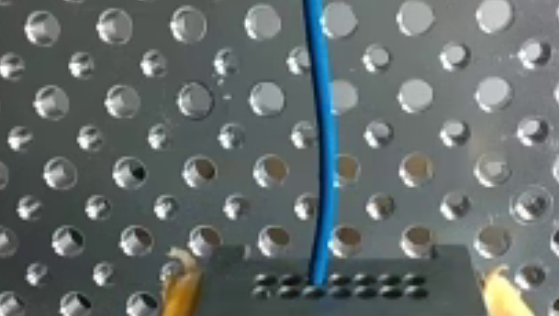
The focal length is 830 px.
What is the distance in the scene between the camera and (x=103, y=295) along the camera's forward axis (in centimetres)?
24.4

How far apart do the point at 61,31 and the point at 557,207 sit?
141 mm

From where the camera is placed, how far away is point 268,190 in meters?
0.229

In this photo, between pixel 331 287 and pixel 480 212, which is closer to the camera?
pixel 331 287

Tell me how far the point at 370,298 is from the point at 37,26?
14.4 centimetres

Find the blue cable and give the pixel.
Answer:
[318,75]

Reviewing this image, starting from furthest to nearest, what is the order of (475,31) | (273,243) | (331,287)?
(273,243)
(475,31)
(331,287)

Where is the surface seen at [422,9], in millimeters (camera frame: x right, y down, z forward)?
(37, -38, 213)

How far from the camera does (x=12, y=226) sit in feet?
0.799

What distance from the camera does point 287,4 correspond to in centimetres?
21.8

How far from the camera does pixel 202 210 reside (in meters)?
0.233

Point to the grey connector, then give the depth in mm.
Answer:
[337,300], 125 mm

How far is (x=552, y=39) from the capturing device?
0.209 metres

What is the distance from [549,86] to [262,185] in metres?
0.081

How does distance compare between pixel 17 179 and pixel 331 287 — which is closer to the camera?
pixel 331 287

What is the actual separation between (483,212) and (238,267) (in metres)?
0.106

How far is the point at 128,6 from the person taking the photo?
0.225m

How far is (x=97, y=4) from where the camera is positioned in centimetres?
22.6

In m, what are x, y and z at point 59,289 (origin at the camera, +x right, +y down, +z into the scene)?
(-0.064, 0.039, 0.246)
